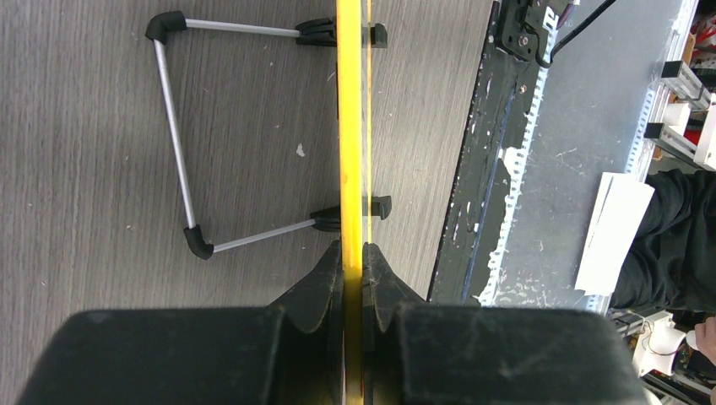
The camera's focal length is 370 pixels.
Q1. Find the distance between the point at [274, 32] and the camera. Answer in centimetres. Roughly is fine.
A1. 26 cm or so.

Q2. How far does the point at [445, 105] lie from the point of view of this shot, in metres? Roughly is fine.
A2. About 0.37 m.

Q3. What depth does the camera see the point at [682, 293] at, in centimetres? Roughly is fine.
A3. 95 cm, roughly.

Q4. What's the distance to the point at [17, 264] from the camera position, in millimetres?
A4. It's roughly 206 mm from the lens.

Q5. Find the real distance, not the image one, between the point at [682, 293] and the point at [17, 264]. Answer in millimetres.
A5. It's about 1301 mm.

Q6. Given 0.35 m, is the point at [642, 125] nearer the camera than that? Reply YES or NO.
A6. NO

